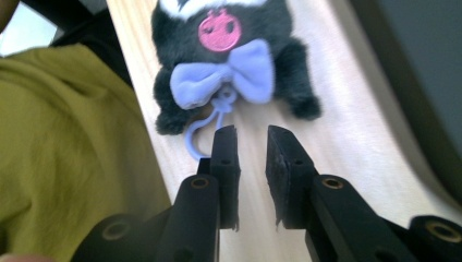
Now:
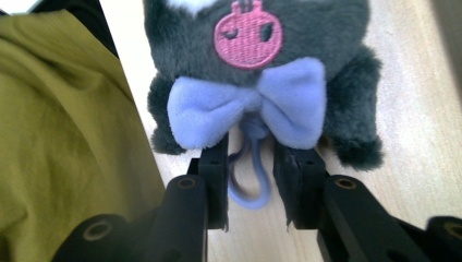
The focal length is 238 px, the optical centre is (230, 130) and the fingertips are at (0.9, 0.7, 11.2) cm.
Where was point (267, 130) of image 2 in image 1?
[236, 93]
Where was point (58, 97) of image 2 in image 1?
[69, 103]
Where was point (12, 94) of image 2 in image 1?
[30, 103]
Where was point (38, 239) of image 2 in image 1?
[37, 231]
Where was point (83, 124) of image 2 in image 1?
[88, 125]
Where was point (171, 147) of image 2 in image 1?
[172, 126]
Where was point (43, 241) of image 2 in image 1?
[41, 234]
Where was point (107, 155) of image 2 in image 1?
[108, 150]
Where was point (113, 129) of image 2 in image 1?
[114, 129]
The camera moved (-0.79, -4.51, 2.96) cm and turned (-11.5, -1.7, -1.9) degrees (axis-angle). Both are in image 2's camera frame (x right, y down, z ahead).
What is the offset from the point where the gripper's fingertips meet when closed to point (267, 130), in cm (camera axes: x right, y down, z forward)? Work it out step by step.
Match in image 1: (236, 93)
Lens distortion: small
With the camera's turn undone = (236, 93) rotated by (11.5, 1.7, 1.9) degrees = (246, 42)
Disparity in y = 42 - 130 = -88 px
Pixels from centre = 42 - 130 = -88 px
Depth = (focal length · move down - pixels from centre · move ahead) / disparity = (238 · (-4.51) - (-88) · 2.96) / (-88) = (-1073.38 - (-260.48)) / (-88) = -812.9 / (-88) = 9.2 cm
Right of the camera = (x - centre x) · depth / focal length = (267 - 230) · 9.2 / 238 = 1.4 cm
Down from the camera = (y - centre y) · depth / focal length = (130 - 130) · 9.2 / 238 = 0.0 cm
Offset = (right, down, depth) - fingertips = (1.4, 0.0, 9.2) - (0.9, 0.7, 11.2) = (0.5, -0.7, -2.0) cm
If I closed now, would that point be between the fingertips? maybe
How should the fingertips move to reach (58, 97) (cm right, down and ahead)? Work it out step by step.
Match in image 1: (69, 103)
Lens distortion: small
With the camera's turn undone = (69, 103) rotated by (11.5, 1.7, 1.9) degrees = (74, 48)
Disparity in y = 48 - 97 = -49 px
Pixels from centre = 48 - 130 = -82 px
Depth = (focal length · move down - pixels from centre · move ahead) / disparity = (238 · (-4.51) - (-82) · 2.96) / (-49) = (-1073.38 - (-242.72)) / (-49) = -830.66 / (-49) = 17.0 cm
Right of the camera ≈ -12.5 cm
Down from the camera ≈ -2.4 cm
Offset = (right, down, depth) - fingertips = (-12.5, -2.4, 17.0) - (0.9, 0.7, 11.2) = (-13.4, -3.1, 5.8) cm
If I closed now, would that point be between the fingertips? no
